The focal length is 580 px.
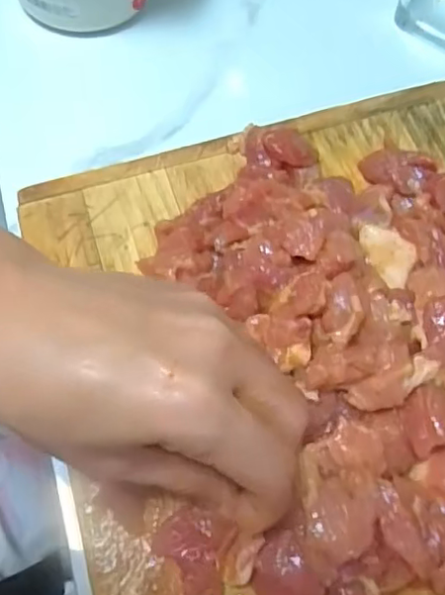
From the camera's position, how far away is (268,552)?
22.6 centimetres

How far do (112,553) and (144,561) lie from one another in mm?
13

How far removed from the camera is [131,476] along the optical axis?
20.1cm

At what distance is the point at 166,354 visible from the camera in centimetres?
17.7

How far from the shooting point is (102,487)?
0.781 feet

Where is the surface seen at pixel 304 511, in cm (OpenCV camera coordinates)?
(2.9, 7.7, 22.5)

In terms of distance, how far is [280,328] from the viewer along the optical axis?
0.784 feet

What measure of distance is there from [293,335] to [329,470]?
54mm

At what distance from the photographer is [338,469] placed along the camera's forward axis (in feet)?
0.781

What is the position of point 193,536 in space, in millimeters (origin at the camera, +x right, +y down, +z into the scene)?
(-13, 89, 232)

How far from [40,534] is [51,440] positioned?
1.071 ft

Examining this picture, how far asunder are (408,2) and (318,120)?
0.159 m

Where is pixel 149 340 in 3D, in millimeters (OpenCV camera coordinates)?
(-23, 12, 179)

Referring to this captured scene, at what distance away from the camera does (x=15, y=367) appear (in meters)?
0.175

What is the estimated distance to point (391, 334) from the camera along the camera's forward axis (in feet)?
0.787

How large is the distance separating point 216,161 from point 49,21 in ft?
0.570

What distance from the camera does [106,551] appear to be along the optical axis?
23.0 cm

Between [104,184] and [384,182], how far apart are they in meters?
0.148
